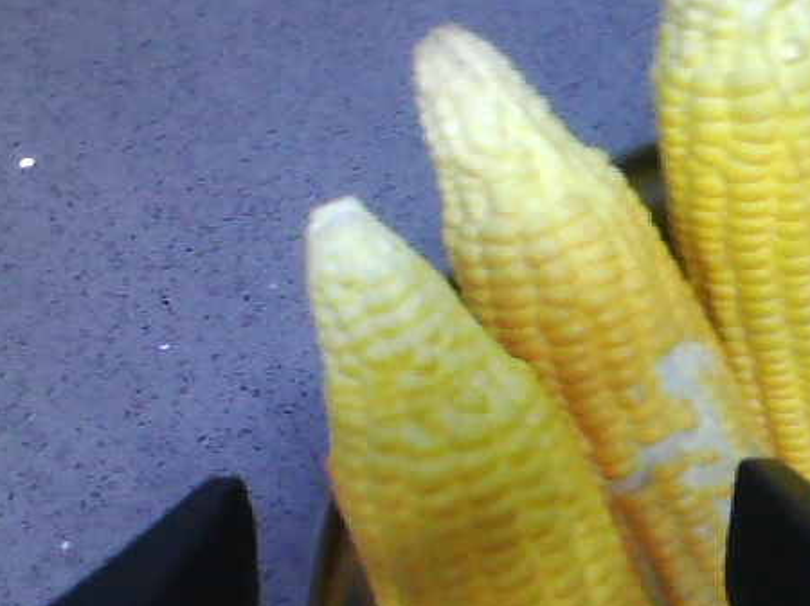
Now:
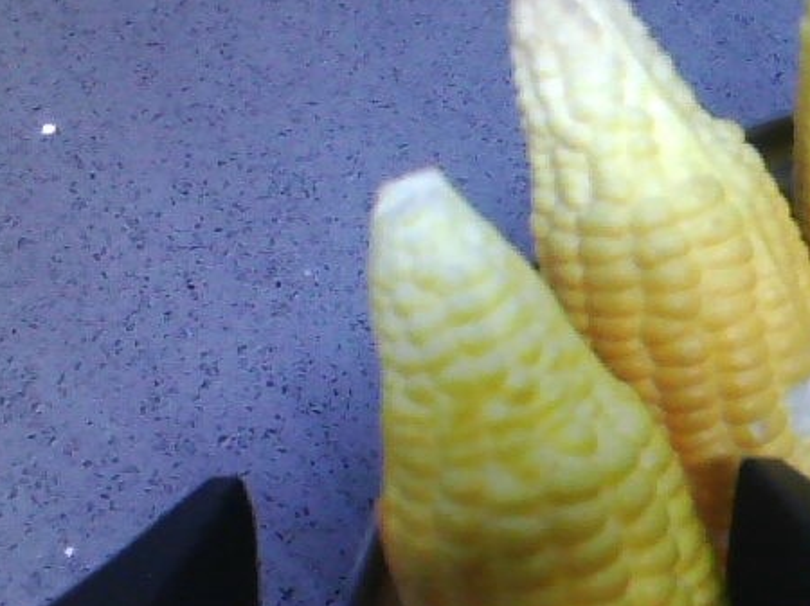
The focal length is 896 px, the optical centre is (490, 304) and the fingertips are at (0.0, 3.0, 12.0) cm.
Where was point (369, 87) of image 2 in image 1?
[324, 115]
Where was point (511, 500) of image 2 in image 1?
[422, 449]
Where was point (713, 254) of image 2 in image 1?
[586, 254]
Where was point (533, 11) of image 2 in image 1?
[431, 68]
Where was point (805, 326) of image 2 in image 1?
[666, 309]
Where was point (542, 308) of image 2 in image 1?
[442, 301]
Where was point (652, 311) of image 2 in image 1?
[542, 303]
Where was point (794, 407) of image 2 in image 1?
[662, 374]
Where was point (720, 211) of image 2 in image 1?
[589, 219]
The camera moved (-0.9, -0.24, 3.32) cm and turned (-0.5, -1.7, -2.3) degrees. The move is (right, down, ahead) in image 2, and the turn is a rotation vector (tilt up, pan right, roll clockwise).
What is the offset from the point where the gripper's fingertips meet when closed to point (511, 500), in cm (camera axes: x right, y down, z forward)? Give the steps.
In image 1: (422, 449)
Lens distortion: small
With the camera's turn undone = (422, 449) rotated by (0.5, 1.7, 2.3) degrees = (443, 438)
Shift in x = 443 - 511 = -68 px
Pixels from centre = 443 - 490 = -47 px
Depth = (focal length * move right - pixels from centre * move ahead) / shift = (896 * (-0.9) - (-47) * 3.32) / (-68) = (-806.4 - (-156.04)) / (-68) = -650.36 / (-68) = 9.6 cm
Right of the camera = (x - centre x) * depth / focal length = (511 - 490) * 9.6 / 896 = 0.2 cm
Down from the camera = (y - centre y) * depth / focal length = (500 - 304) * 9.6 / 896 = 2.1 cm
From the fingertips = (right, down, depth) - fingertips = (0.2, 2.1, 9.6) - (0.0, 3.0, 12.0) = (0.2, -0.9, -2.4) cm
Is that point where the fingertips would close? maybe
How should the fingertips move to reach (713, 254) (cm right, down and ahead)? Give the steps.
In image 1: (586, 254)
Lens distortion: small
With the camera's turn undone = (586, 254) rotated by (0.5, 1.7, 2.3) degrees = (615, 250)
Shift in x = 615 - 713 = -98 px
Pixels from centre = 615 - 490 = 125 px
Depth = (focal length * move right - pixels from centre * move ahead) / shift = (896 * (-0.9) - 125 * 3.32) / (-98) = (-806.4 - 415) / (-98) = -1221.4 / (-98) = 12.5 cm
Right of the camera = (x - centre x) * depth / focal length = (713 - 490) * 12.5 / 896 = 3.1 cm
Down from the camera = (y - centre y) * depth / focal length = (254 - 304) * 12.5 / 896 = -0.7 cm
From the fingertips = (right, down, depth) - fingertips = (3.1, -0.7, 12.5) - (0.0, 3.0, 12.0) = (3.1, -3.7, 0.5) cm
Is that point where the fingertips would close? no
